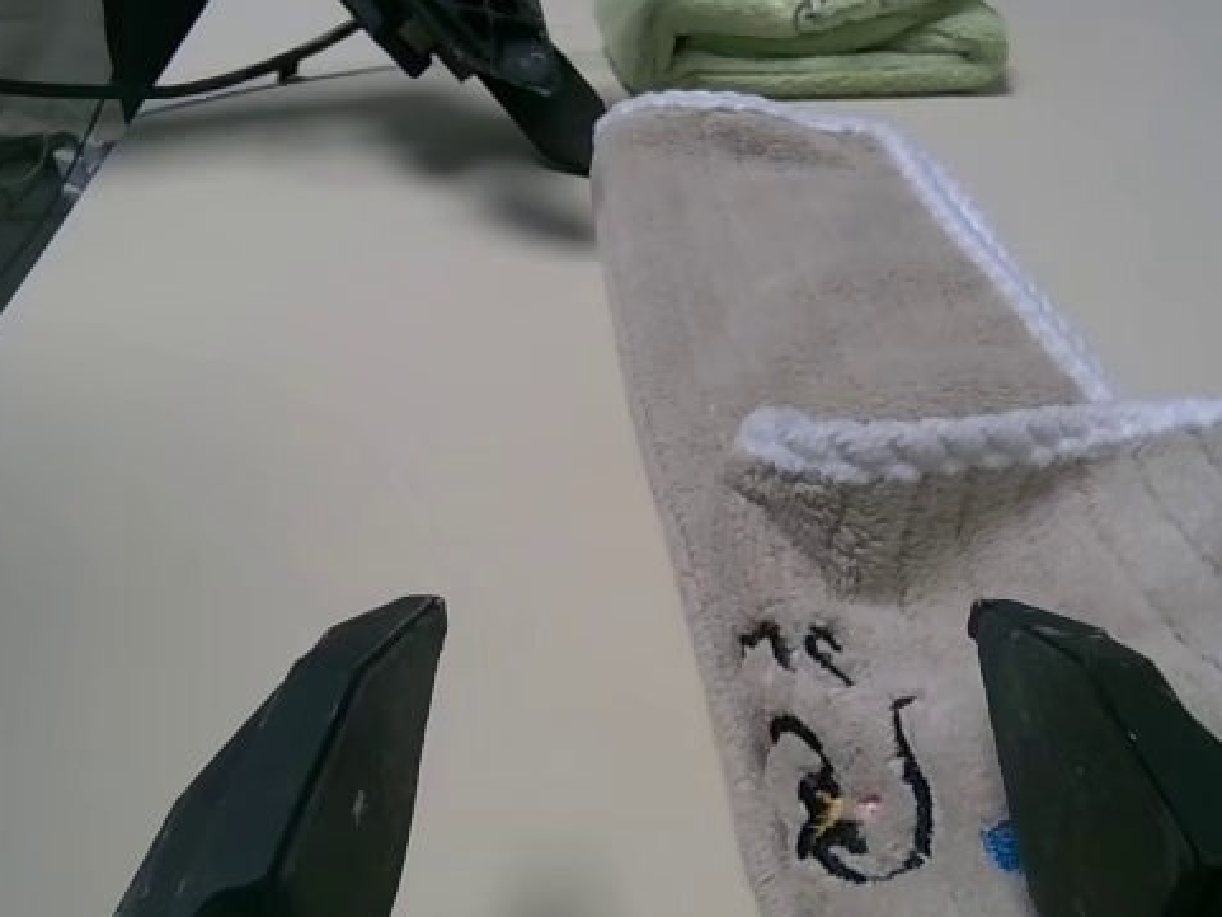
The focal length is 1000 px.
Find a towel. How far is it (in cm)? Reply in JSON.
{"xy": [796, 13], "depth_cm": 41.9}
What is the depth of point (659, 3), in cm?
42.3
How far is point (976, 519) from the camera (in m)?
0.176
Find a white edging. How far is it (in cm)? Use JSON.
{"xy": [936, 189], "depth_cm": 33.5}
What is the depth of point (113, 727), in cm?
17.7
